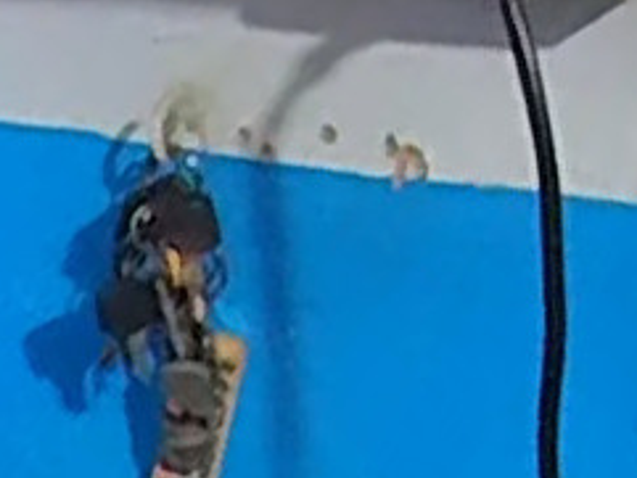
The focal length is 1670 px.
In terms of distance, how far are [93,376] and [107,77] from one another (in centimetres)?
14.5

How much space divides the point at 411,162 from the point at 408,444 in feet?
0.407

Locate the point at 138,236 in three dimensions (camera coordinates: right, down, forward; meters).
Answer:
(-0.073, -0.001, 0.673)

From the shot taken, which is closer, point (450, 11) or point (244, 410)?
point (450, 11)

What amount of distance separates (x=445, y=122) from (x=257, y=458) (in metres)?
0.193

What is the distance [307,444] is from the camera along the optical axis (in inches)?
29.05

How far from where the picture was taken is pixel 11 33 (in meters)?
0.715

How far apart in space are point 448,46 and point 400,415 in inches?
6.78

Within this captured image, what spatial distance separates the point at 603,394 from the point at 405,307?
86 millimetres

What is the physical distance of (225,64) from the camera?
2.245 feet

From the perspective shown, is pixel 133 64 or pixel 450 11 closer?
pixel 450 11

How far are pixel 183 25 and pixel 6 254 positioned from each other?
145 mm

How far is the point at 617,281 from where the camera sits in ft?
2.129

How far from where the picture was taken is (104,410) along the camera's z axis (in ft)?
2.528

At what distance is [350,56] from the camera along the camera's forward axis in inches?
25.70

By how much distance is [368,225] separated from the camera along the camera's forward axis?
673mm

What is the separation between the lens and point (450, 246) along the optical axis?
0.656m

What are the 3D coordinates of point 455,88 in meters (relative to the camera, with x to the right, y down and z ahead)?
(0.052, -0.057, 0.632)

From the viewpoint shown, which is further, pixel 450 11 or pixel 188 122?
pixel 188 122

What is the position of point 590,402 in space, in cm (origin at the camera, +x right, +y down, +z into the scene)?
(10.9, 6.6, 67.5)

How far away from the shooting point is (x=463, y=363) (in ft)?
2.224
